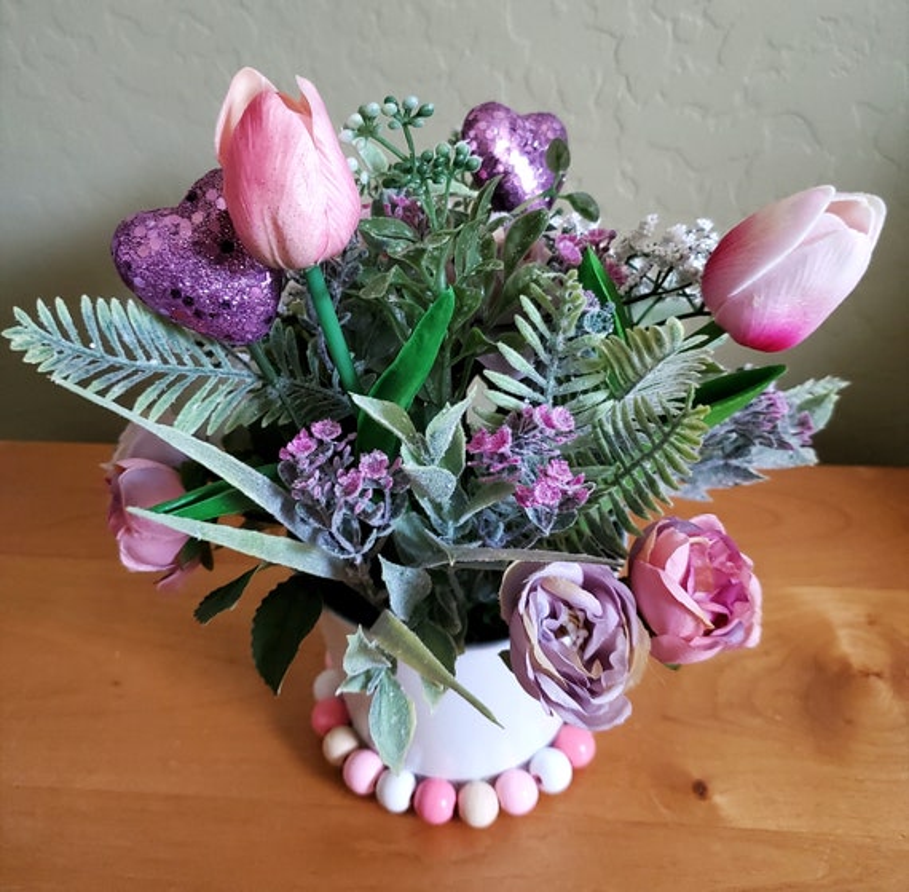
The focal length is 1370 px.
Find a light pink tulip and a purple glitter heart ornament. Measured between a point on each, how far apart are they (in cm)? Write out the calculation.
Light pink tulip: at (284, 174), depth ≈ 39.6 cm
Purple glitter heart ornament: at (196, 267), depth ≈ 43.5 cm
Gap across the image ≈ 3.9 cm
Depth gap = 43.5 − 39.6 = 3.9 cm
Total distance = √(gap across the image² + depth gap²) = √(3.9² + 3.9²) = 5.5 cm
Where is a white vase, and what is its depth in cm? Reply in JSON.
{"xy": [460, 720], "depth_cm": 54.9}
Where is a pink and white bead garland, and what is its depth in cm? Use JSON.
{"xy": [442, 790], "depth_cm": 57.6}
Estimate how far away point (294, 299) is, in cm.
49.2
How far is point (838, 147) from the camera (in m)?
0.678
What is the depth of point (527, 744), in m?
0.582
